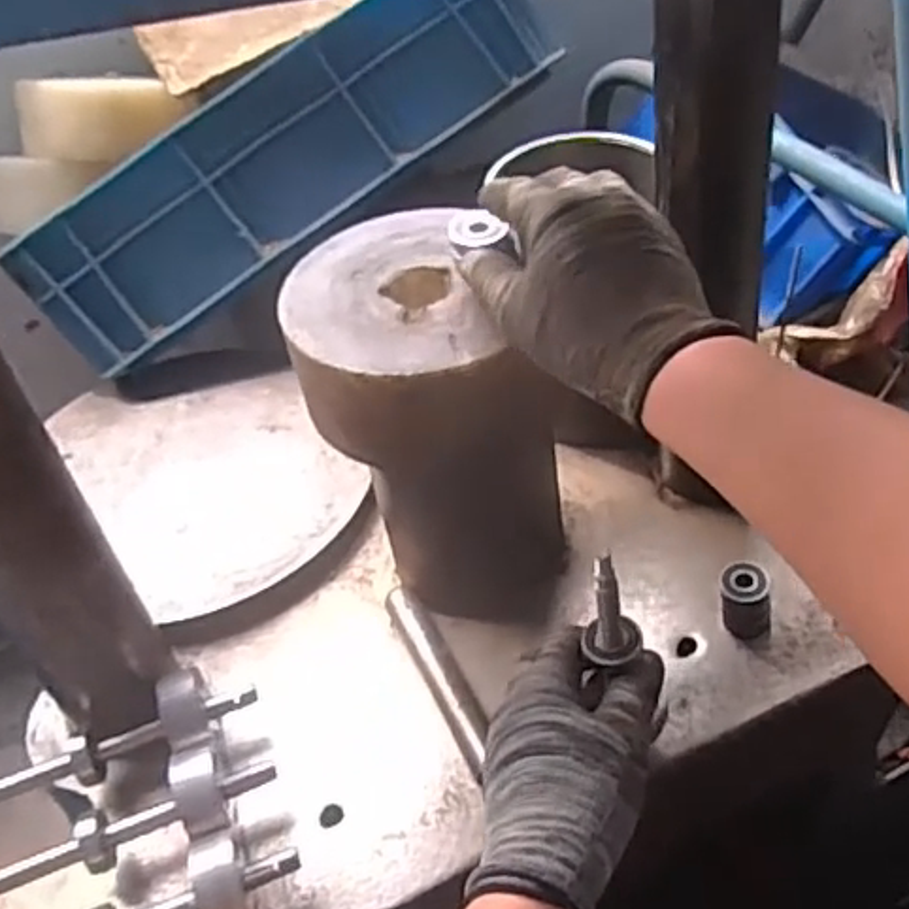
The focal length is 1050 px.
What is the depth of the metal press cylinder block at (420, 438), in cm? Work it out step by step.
Opposite edges: (325, 239), (534, 611)
Actual size ≈ 25.3 cm
Apparent size = √((534 − 325)² + (611 − 239)²) = 427 px
Depth = focal length × actual size / apparent size = 1050 × 25.3 / 427 = 62.2 cm
